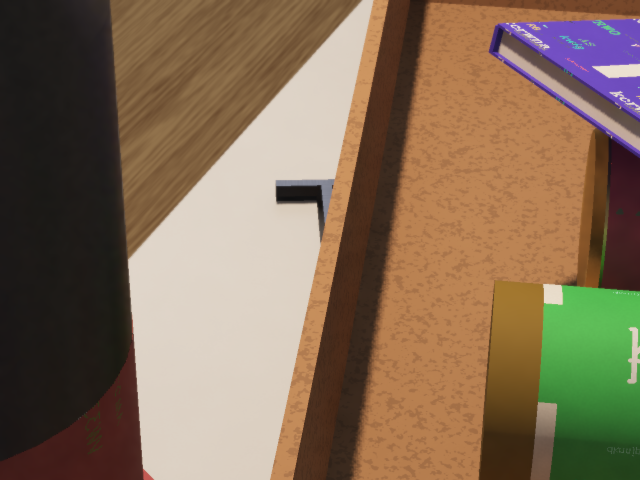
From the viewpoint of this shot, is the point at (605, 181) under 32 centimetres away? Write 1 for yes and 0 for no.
0

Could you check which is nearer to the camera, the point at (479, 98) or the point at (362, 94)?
The point at (362, 94).

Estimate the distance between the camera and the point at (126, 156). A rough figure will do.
Approximately 199 centimetres.

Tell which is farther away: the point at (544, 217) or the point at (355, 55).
The point at (355, 55).

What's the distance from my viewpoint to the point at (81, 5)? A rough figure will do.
Approximately 30 centimetres.

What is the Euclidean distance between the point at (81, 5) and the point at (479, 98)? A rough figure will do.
Approximately 45 centimetres.

